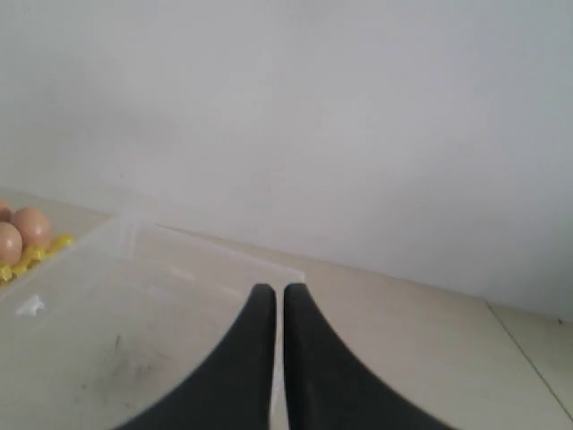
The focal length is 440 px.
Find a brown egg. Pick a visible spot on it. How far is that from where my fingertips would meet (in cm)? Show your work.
Where the fingertips would meet: at (283, 314), depth ~ 12.0 cm
Brown egg: at (34, 227), depth ~ 50.0 cm
Ahead = object depth - fingertip depth = 50.0 - 12.0 = 38.0 cm
Right of the fingertips ~ -28.1 cm
Down from the fingertips ~ 0.3 cm
Distance = sqrt(ahead**2 + right**2 + down**2) = sqrt(38.0**2 + (-28.1)**2 + 0.3**2) = 47.3 cm
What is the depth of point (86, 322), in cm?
46.2
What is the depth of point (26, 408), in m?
0.352
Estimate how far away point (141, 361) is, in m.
0.426
